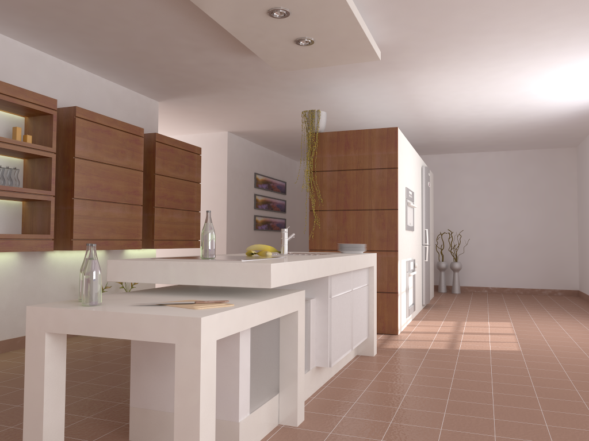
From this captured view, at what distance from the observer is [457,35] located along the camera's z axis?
396cm

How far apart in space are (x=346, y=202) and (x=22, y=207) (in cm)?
287

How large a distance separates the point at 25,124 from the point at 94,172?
2.10 ft

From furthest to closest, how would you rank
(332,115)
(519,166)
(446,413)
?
(519,166)
(332,115)
(446,413)

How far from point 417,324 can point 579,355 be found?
1722mm

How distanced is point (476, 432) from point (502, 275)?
279 inches

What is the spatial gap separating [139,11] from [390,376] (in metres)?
3.05

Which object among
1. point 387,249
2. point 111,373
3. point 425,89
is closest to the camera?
point 111,373

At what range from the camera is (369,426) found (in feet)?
8.05

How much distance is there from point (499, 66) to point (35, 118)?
4.03 meters

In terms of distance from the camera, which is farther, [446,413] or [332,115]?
[332,115]

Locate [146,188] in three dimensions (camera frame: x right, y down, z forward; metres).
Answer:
(-1.53, -0.34, 5.28)

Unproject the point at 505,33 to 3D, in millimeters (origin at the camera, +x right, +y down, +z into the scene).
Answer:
(1621, -1440, 3912)

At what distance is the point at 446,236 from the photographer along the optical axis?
9.26 m

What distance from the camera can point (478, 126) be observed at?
7.05 m

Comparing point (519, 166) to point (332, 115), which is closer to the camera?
point (332, 115)

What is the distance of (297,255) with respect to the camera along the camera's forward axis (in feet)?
10.4

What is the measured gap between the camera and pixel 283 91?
215 inches

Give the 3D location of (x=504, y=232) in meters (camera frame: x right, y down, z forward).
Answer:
(3.68, 0.21, 8.92)

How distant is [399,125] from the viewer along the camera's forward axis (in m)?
7.05

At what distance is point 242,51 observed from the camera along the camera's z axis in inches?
171

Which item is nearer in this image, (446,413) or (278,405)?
(278,405)

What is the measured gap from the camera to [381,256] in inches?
194
